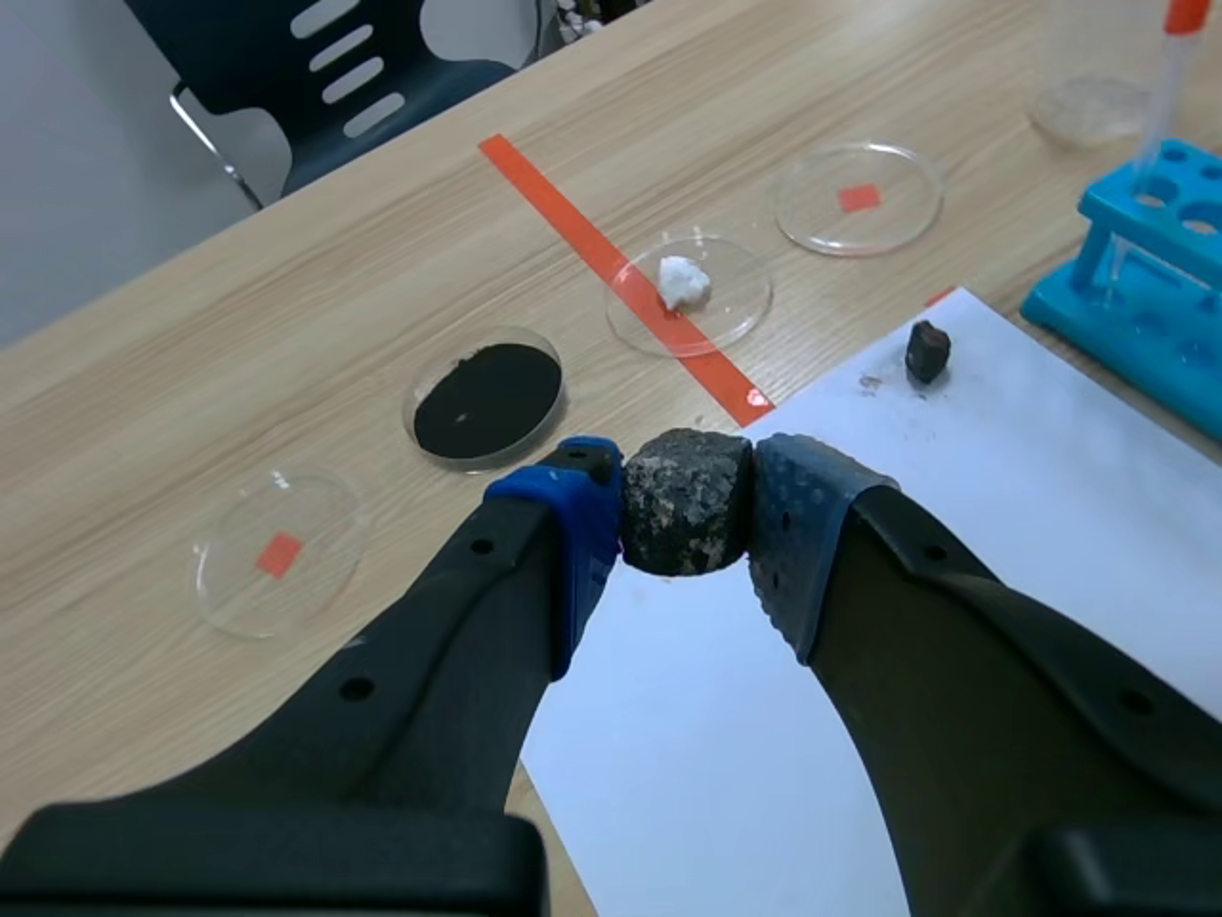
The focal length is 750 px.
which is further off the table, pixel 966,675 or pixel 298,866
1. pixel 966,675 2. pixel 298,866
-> 2
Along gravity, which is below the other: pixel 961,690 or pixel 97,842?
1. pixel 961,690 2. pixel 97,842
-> 1
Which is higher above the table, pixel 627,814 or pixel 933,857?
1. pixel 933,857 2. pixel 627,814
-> 1
